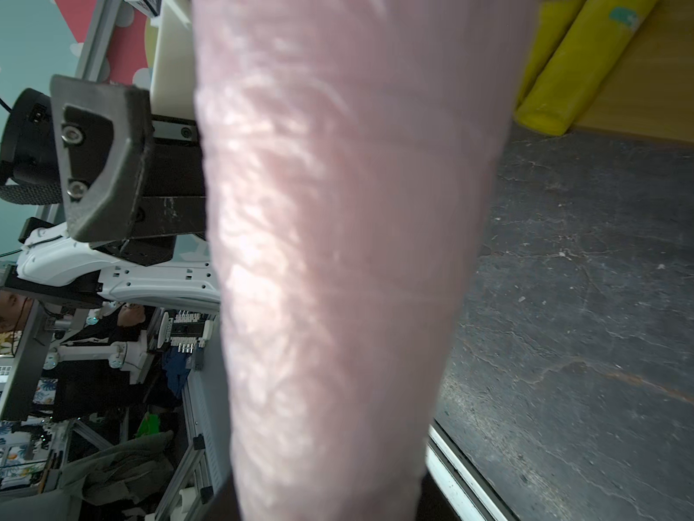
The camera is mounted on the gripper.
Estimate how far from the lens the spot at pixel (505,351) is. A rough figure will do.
13in
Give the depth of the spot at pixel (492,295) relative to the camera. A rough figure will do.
13in
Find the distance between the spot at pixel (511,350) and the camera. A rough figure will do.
13in
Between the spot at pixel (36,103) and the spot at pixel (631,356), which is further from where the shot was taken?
the spot at pixel (631,356)
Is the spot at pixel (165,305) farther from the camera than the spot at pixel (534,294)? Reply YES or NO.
YES
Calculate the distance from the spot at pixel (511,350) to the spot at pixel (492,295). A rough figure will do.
2in
